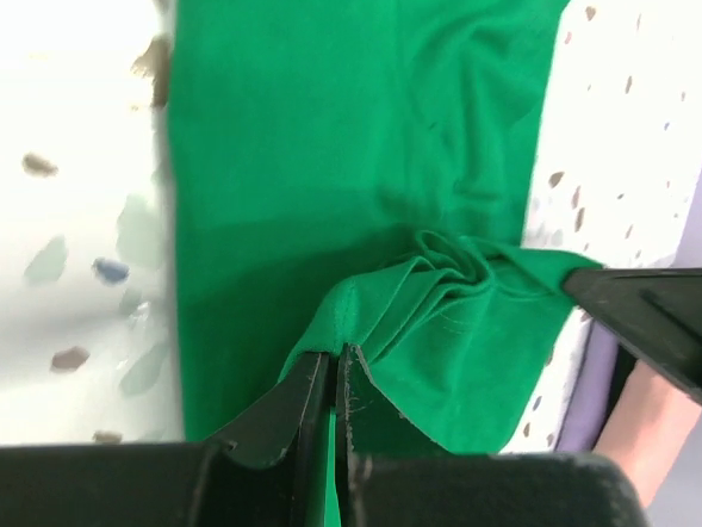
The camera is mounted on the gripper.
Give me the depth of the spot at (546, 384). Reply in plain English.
The spot at (546, 384) sits 40.8 centimetres from the camera.
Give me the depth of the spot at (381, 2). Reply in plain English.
The spot at (381, 2) sits 18.6 centimetres from the camera.
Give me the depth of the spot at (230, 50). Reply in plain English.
The spot at (230, 50) sits 15.5 centimetres from the camera.
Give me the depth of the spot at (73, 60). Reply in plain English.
The spot at (73, 60) sits 13.3 centimetres from the camera.
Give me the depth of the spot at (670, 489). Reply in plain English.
The spot at (670, 489) sits 64.4 centimetres from the camera.
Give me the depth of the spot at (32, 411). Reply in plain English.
The spot at (32, 411) sits 14.9 centimetres from the camera.
